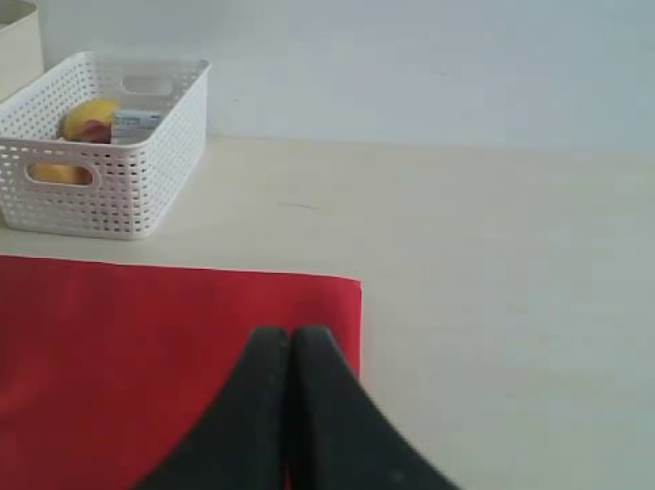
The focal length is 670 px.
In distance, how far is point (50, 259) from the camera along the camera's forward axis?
48.3 centimetres

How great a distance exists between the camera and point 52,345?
1.387ft

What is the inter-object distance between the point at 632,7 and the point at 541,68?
9.0 cm

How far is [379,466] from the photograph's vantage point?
0.077 meters

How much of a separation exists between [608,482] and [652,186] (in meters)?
0.362

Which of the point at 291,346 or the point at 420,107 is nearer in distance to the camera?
the point at 291,346

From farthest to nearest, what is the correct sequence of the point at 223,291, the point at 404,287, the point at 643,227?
1. the point at 643,227
2. the point at 404,287
3. the point at 223,291

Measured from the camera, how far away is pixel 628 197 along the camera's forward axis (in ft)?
2.064

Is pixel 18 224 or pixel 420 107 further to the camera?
pixel 420 107

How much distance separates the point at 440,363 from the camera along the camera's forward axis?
440mm

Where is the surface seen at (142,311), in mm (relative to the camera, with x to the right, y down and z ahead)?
(-124, 45, 447)

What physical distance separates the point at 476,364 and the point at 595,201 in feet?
0.854

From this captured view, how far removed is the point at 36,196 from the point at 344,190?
0.267 m

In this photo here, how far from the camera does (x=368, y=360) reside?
43.9cm

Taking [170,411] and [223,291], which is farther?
[223,291]

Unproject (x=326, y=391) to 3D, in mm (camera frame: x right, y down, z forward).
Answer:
(0, 20, 94)

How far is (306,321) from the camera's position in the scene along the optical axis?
1.446 ft

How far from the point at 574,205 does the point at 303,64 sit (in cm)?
28.6

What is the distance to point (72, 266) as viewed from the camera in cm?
47.8

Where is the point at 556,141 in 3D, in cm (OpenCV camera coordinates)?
(23.2, -10.6, 69.4)

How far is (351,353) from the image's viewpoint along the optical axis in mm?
423

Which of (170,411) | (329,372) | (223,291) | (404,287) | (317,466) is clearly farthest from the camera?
(404,287)

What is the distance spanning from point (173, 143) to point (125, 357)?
210mm
